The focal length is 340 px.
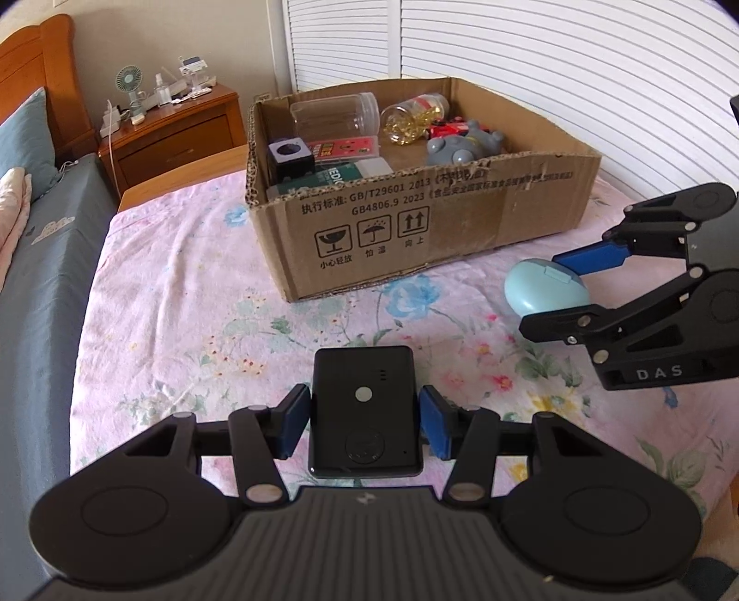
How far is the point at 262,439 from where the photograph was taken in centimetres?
8.1

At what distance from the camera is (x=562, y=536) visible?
42 millimetres

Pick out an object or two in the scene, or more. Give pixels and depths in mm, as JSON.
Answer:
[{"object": "flowered bed sheet", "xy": [184, 295], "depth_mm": 231}]

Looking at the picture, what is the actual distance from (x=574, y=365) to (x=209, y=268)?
0.871 feet

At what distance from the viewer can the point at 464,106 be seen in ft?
1.17

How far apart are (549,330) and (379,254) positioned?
0.11m

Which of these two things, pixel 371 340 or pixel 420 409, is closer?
pixel 420 409

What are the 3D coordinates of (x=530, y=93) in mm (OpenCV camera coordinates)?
(286, -374, 458)

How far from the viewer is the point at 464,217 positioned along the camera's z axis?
0.676 ft

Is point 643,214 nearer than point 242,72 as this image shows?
Yes

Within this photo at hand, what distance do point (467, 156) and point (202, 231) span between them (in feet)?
0.77

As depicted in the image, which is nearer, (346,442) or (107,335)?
(346,442)

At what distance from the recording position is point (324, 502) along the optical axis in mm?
57

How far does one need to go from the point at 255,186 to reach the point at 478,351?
15.7cm

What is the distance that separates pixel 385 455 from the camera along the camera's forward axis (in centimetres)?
13.5

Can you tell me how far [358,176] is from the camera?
210 millimetres

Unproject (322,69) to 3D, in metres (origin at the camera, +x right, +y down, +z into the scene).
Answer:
(-0.151, -0.856, 1.003)

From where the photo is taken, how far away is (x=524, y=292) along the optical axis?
0.19m
